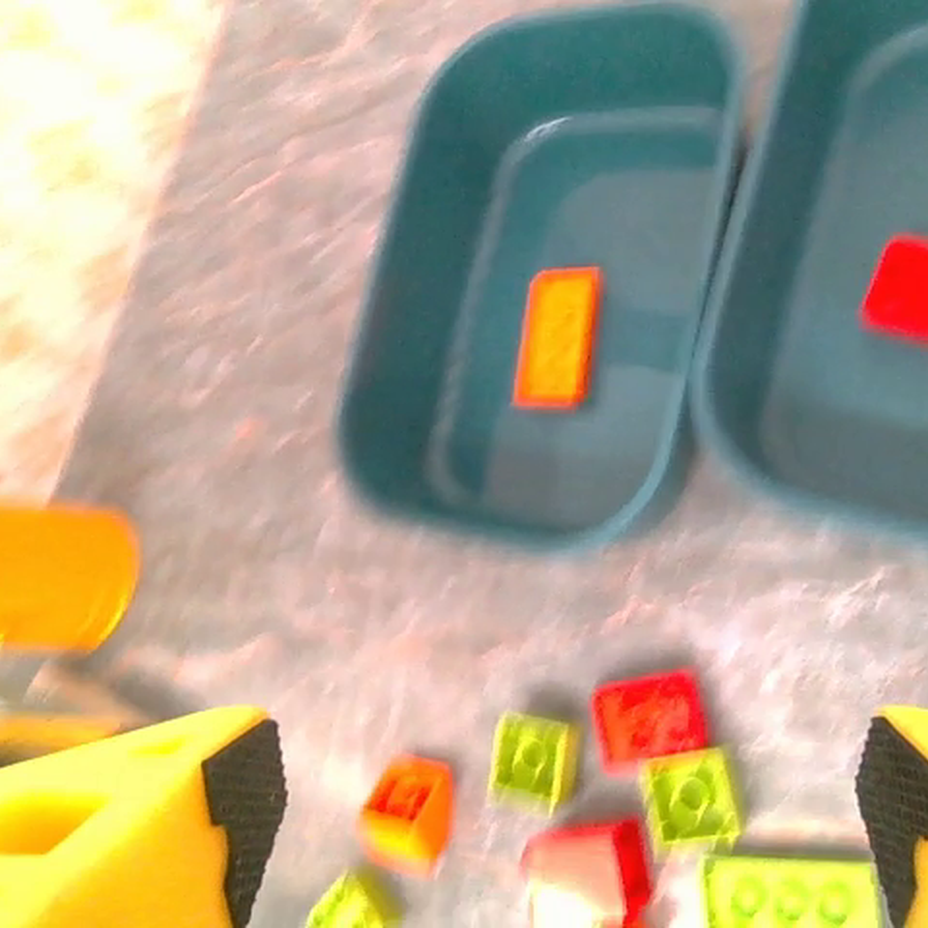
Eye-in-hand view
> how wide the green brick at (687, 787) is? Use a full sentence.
The green brick at (687, 787) measures 35 mm across.
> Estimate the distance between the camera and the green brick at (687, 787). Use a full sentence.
From where the picture was taken, the green brick at (687, 787) is about 293 mm away.
